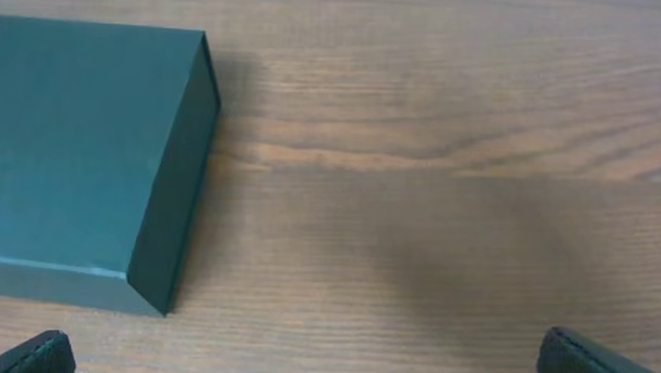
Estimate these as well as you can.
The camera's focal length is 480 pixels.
I want to know how far the point at [8, 92] is from the camera.
A. 0.144 m
B. 0.292 m
C. 0.035 m
D. 0.071 m
Answer: B. 0.292 m
Farther one, the point at [330, 178] or the point at [163, 225]?
A. the point at [330, 178]
B. the point at [163, 225]
Answer: A. the point at [330, 178]
What is the true 3D distance from the point at [55, 98] to the point at [299, 182]?
A. 0.104 m
B. 0.061 m
C. 0.176 m
Answer: C. 0.176 m
How far back from the lens is the point at [55, 98]?
A. 0.132 m
B. 0.290 m
C. 0.636 m
D. 0.060 m
Answer: B. 0.290 m
how far between the point at [395, 338] and the point at [8, 92]
A. 0.612 m
B. 0.295 m
Answer: B. 0.295 m
i need the depth for the point at [395, 338]
A. 0.315 m
B. 0.665 m
Answer: A. 0.315 m
